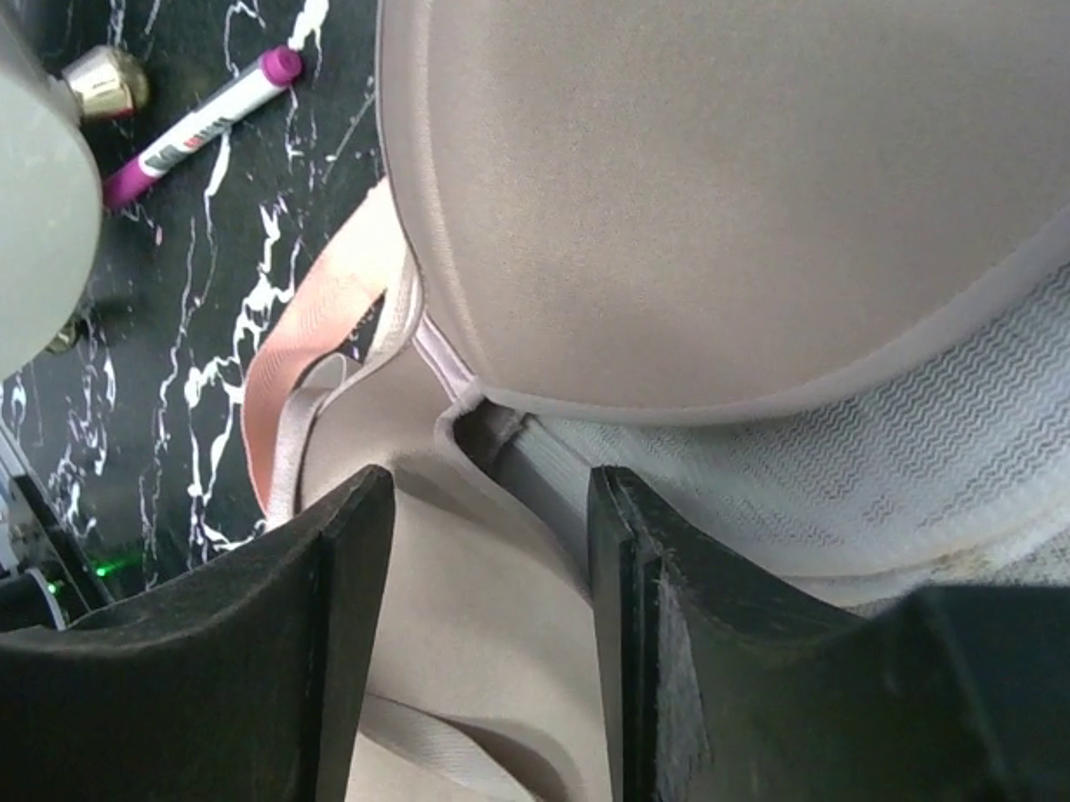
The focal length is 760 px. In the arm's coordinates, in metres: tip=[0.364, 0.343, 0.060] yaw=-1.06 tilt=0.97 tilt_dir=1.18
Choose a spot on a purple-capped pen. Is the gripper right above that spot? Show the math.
Purple-capped pen: pixel (265, 79)
Where the gripper would land: (552, 459)
Offset right in the image ≈ -0.115 m
Offset up in the image ≈ 0.096 m
Image right, in the arm's axes = (cos(yaw), sin(yaw)) = (cos(-1.06), sin(-1.06)) = (0.489, -0.872)
Image up, in the arm's axes = (-sin(yaw), cos(yaw)) = (0.872, 0.489)
Move = offset right × image right + offset up × image up = -0.115 × (0.489, -0.872) + 0.096 × (0.872, 0.489) = (0.027, 0.147) m
Target = tip + move = (0.364, 0.343) + (0.027, 0.147) = (0.391, 0.490) m
Distance to move = √(0.027² + 0.147²) = 0.149 m
Lined up (within 0.02 m)? 0.149 ≥ 0.02, so no
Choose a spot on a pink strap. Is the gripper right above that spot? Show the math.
Pink strap: pixel (357, 267)
Where the gripper would land: (552, 459)
Offset right in the image ≈ -0.076 m
Offset up in the image ≈ 0.041 m
Image right, in the arm's axes = (cos(yaw), sin(yaw)) = (cos(-1.06), sin(-1.06)) = (0.489, -0.872)
Image up, in the arm's axes = (-sin(yaw), cos(yaw)) = (0.872, 0.489)
Move = offset right × image right + offset up × image up = -0.076 × (0.489, -0.872) + 0.041 × (0.872, 0.489) = (-0.001, 0.086) m
Target = tip + move = (0.364, 0.343) + (-0.001, 0.086) = (0.363, 0.429) m
Distance to move = √((-0.001)² + 0.086²) = 0.086 m
Lined up (within 0.02 m)? 0.086 ≥ 0.02, so no
